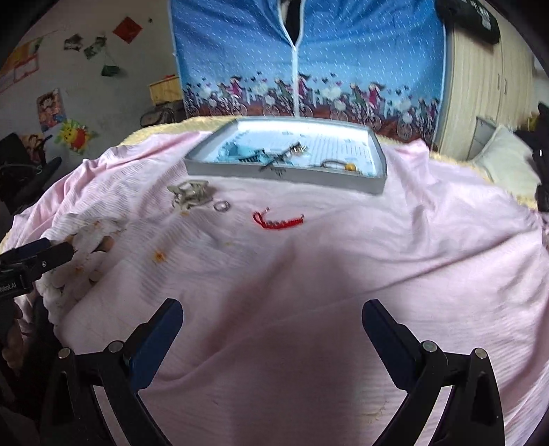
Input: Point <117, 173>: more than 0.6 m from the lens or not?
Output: No
